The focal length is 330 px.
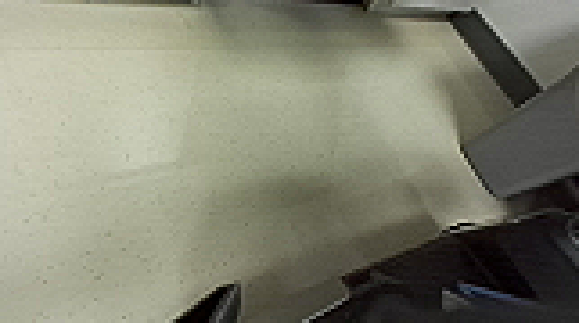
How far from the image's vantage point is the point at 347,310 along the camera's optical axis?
347 mm

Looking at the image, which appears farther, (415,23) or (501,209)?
(415,23)

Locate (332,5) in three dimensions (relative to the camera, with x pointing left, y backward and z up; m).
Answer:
(-0.156, -1.184, 0.570)

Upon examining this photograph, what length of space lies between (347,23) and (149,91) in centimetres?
75.6

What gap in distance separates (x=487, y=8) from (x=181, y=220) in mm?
1403

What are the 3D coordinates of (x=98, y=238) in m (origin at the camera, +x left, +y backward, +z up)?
(0.333, -0.565, -0.135)

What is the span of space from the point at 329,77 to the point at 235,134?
0.381 meters

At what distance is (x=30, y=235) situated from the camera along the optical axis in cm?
53.4

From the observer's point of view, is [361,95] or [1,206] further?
[361,95]

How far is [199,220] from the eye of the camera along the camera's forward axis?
2.091 ft

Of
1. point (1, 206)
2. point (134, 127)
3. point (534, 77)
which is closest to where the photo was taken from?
point (1, 206)

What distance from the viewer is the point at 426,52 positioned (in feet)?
4.201

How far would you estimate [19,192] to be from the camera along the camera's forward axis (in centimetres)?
55.6

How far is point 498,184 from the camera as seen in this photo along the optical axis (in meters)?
0.976

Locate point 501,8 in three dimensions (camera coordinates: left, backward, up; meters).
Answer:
(-0.815, -1.262, 0.589)

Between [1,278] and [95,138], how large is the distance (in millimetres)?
276

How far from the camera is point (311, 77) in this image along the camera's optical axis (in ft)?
3.127

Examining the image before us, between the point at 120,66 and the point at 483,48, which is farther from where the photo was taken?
the point at 483,48

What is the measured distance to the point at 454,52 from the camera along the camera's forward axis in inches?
54.03

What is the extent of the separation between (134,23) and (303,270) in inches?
28.12

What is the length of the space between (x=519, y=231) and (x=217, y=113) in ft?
2.069

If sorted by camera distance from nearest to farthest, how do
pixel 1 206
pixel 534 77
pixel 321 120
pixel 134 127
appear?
pixel 1 206
pixel 134 127
pixel 321 120
pixel 534 77

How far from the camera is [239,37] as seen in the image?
917mm
